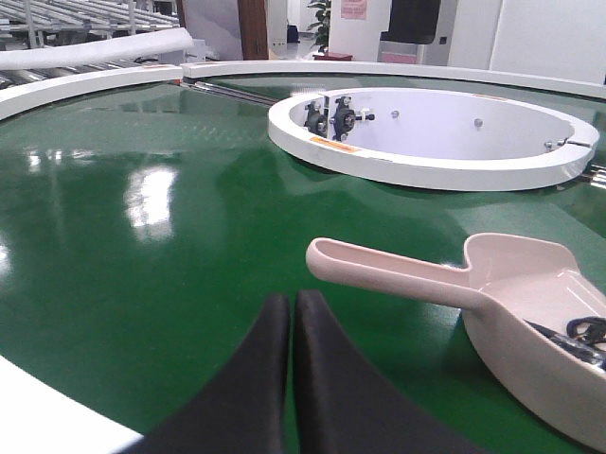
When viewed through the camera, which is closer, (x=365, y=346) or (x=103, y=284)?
(x=365, y=346)

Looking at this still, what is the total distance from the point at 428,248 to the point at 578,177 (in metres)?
0.38

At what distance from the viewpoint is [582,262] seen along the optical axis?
1.585ft

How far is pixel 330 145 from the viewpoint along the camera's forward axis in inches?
27.32

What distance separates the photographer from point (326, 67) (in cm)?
163.2

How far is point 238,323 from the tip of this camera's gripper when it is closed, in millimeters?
260

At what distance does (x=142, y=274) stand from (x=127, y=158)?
0.34m

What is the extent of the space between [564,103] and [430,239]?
3.426ft

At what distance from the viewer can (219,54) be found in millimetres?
2093

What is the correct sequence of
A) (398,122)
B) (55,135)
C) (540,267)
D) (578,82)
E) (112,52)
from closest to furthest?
(540,267) < (55,135) < (398,122) < (578,82) < (112,52)

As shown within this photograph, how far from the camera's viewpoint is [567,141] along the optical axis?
0.77 m

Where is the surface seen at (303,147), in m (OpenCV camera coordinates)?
(0.018, -0.090, 0.717)

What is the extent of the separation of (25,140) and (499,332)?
758mm

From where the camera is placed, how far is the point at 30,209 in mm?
537

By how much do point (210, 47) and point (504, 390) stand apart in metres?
2.05

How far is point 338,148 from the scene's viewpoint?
0.68 m

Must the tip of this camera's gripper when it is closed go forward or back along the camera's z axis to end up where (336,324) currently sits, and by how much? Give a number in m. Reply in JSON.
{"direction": "back", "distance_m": 0.023}

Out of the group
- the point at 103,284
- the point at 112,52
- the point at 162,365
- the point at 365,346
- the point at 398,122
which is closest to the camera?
the point at 162,365

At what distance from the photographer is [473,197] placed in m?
0.63

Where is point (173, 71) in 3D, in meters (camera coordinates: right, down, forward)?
(-0.332, -0.379, 1.328)

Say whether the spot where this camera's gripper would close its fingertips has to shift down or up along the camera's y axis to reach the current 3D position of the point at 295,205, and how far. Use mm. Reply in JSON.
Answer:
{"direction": "up", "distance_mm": 30}

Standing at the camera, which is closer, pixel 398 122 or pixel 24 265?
pixel 24 265

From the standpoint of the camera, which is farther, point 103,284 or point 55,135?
point 55,135

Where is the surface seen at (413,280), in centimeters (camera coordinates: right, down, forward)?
(7.6, 4.7, 29.6)

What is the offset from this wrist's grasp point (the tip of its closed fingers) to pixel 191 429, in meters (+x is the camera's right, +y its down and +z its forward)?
(-0.014, 0.000, -0.057)

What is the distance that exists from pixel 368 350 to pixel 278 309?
26.2cm

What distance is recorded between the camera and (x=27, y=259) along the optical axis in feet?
1.45
